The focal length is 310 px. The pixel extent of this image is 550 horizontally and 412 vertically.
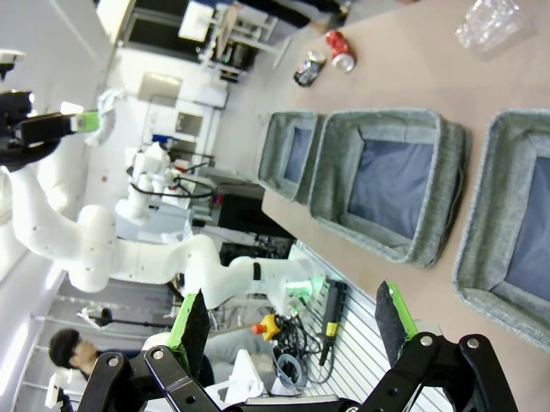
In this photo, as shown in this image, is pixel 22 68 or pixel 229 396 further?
pixel 22 68

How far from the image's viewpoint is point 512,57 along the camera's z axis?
0.31 meters

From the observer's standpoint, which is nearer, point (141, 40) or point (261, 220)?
point (261, 220)

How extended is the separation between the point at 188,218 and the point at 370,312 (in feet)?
8.91

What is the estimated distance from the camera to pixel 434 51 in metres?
0.46

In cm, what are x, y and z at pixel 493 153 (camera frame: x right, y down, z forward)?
(25.3, -6.9, 29.3)

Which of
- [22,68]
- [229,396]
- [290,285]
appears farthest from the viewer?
[22,68]

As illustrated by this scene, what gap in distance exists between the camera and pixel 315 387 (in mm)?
860

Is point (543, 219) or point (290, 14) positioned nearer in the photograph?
point (543, 219)

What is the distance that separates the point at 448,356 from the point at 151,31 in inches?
235.32

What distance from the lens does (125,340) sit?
368.2 centimetres

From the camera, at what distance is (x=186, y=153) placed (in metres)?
5.56

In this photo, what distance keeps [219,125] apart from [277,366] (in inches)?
207.85

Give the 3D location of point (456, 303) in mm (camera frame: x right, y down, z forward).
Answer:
(260, 127, 379)

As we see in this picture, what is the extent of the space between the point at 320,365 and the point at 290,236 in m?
1.52

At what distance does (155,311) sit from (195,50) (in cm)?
444.5

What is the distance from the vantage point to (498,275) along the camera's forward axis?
12.27 inches

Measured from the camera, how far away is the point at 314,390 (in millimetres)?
863

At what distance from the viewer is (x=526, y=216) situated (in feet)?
0.96

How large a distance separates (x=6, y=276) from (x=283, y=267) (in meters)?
3.11

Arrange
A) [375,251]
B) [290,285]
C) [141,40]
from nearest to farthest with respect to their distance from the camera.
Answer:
[375,251] < [290,285] < [141,40]

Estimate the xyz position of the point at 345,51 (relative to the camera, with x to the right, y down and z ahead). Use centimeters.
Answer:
(17.5, -39.3, 67.8)

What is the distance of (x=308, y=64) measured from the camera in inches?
33.05
